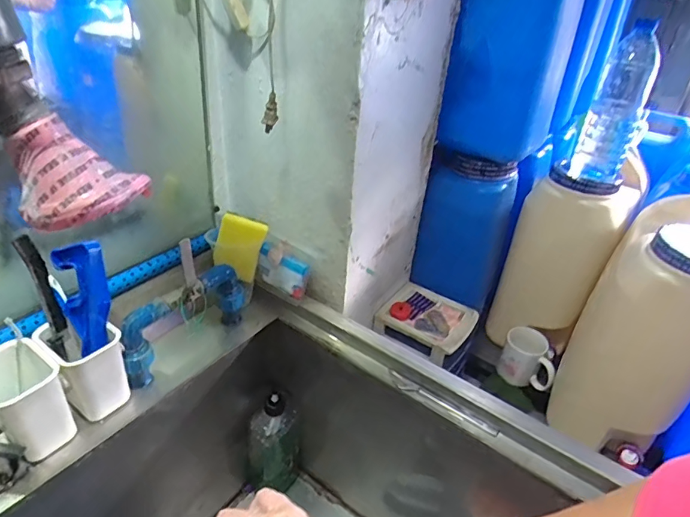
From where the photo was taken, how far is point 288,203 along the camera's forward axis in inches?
29.62

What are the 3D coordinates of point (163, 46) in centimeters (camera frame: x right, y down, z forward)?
(-31.0, -36.1, 79.3)

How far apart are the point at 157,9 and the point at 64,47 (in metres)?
1.615

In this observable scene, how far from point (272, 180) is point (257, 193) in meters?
0.049

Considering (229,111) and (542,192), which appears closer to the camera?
(229,111)

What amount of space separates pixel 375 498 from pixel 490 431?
0.434m

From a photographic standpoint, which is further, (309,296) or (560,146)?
(560,146)

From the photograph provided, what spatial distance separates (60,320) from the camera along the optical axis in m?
0.574

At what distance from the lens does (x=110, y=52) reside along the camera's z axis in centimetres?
138.5

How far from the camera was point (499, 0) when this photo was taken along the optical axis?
672 mm

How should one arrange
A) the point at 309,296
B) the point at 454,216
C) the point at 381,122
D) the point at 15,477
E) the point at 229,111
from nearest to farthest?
the point at 15,477 < the point at 381,122 < the point at 229,111 < the point at 309,296 < the point at 454,216

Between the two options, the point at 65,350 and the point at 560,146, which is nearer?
the point at 65,350

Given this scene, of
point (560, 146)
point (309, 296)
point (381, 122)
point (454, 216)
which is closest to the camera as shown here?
point (381, 122)

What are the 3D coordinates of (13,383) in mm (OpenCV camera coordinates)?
(-386, 146, 541)

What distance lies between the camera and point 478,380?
103.0 centimetres

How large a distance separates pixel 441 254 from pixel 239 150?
1.629ft

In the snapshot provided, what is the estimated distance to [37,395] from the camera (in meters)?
0.503

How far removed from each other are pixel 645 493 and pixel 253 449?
743 millimetres

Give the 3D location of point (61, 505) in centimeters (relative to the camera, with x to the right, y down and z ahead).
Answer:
(-48.3, 42.2, 79.3)

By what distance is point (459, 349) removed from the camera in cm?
87.5

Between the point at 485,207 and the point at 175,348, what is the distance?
64.9 cm

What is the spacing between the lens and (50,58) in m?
2.047

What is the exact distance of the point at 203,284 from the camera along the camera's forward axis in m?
0.666
